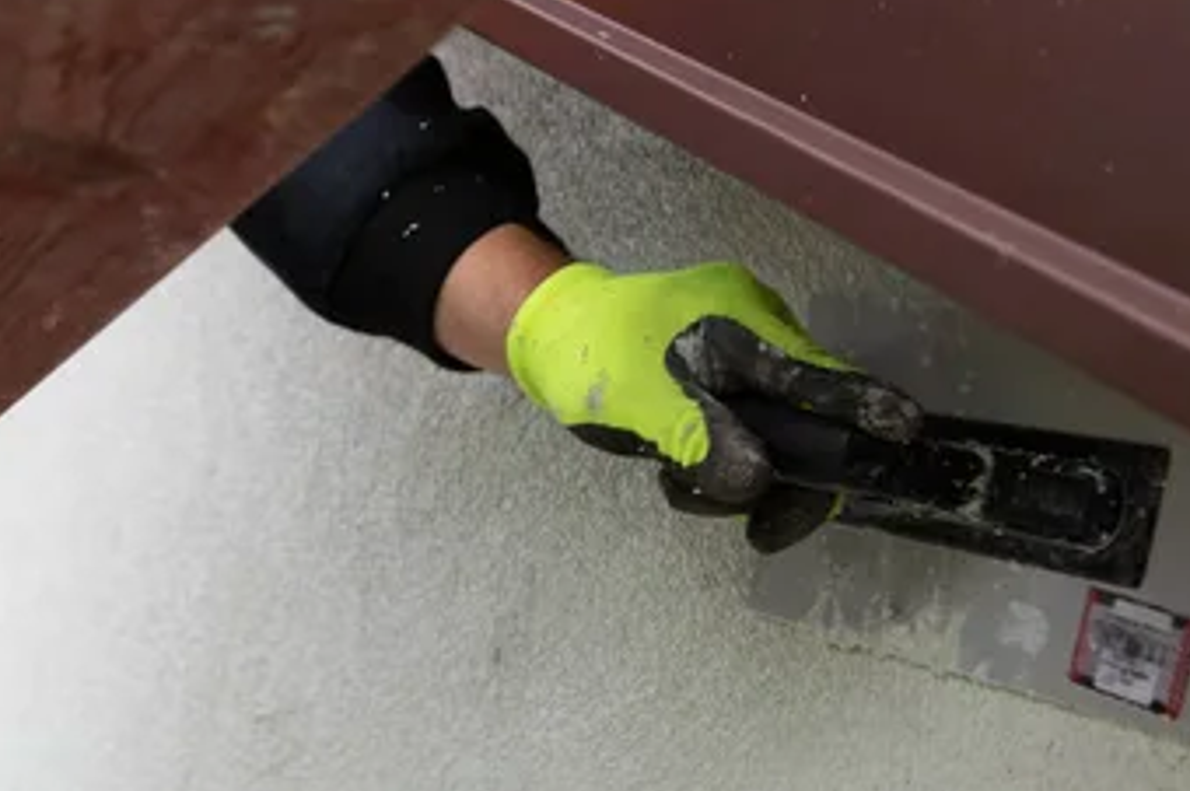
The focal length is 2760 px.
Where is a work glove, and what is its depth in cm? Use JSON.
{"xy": [691, 379], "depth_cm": 110.7}
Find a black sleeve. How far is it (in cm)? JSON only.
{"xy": [393, 208], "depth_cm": 123.6}
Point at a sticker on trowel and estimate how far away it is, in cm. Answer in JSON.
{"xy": [1135, 652], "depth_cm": 104.8}
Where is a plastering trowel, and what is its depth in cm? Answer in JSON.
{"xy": [1016, 523], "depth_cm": 109.1}
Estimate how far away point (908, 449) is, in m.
1.10
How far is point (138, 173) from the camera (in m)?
0.77
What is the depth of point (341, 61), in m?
0.75
